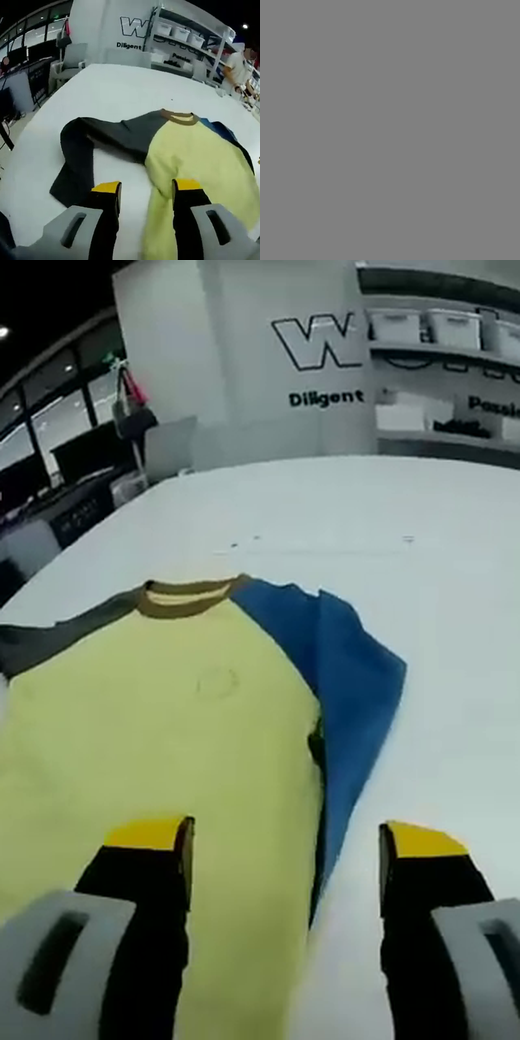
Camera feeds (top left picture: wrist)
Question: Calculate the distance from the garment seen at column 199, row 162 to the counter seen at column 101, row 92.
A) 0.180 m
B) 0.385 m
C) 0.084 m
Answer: B

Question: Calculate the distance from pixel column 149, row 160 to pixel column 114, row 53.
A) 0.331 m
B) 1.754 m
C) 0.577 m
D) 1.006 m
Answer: D

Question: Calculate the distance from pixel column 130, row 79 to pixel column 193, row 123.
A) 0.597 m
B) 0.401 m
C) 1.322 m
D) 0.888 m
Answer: B

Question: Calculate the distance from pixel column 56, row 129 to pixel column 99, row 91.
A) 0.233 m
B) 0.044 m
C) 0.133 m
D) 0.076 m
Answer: A

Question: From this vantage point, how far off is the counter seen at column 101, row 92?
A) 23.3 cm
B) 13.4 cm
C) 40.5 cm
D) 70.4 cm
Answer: C

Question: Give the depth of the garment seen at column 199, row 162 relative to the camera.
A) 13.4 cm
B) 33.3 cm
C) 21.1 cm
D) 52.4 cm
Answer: C

